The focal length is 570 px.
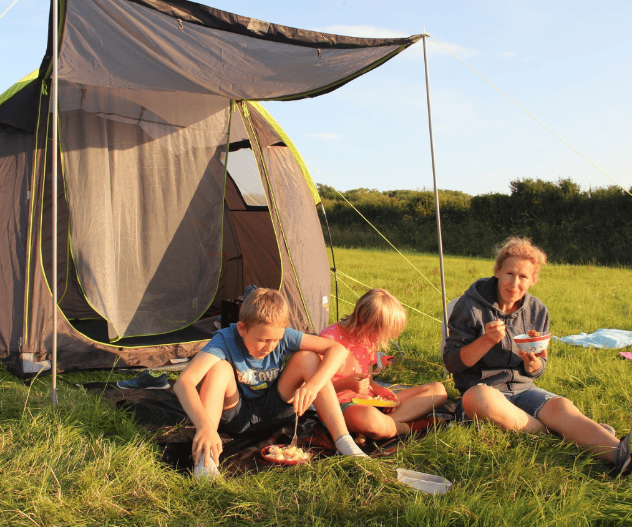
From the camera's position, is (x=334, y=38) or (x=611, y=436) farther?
(x=334, y=38)

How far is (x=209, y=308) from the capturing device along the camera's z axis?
494 centimetres

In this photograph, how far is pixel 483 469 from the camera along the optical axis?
204 centimetres

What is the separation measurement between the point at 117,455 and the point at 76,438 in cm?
27

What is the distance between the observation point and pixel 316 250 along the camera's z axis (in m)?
4.45

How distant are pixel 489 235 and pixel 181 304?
10.9m

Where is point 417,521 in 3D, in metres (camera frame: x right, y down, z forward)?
(0.29, 0.75, 1.67)

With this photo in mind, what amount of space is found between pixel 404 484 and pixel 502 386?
31.7 inches

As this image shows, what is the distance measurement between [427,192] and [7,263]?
1444 cm

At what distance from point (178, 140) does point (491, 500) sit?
3.22 meters

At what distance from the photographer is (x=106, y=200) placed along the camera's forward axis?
12.4ft

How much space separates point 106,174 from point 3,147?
2.02 feet

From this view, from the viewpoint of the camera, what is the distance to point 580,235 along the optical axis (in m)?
12.3

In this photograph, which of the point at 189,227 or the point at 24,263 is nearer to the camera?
the point at 24,263

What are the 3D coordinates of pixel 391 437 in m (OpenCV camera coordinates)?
(0.32, 0.73, 2.43)

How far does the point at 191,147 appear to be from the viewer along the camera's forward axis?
13.7 ft

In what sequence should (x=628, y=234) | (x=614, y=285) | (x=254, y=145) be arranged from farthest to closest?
(x=628, y=234) > (x=614, y=285) > (x=254, y=145)

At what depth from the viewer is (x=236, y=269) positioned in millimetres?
5084

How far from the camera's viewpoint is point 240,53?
9.66 feet

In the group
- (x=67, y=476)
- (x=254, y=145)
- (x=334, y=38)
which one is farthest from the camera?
(x=254, y=145)

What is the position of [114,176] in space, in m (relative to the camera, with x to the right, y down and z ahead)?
(-1.36, -0.58, 3.85)

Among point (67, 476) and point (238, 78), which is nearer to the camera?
point (67, 476)

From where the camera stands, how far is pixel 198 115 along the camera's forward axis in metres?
4.09
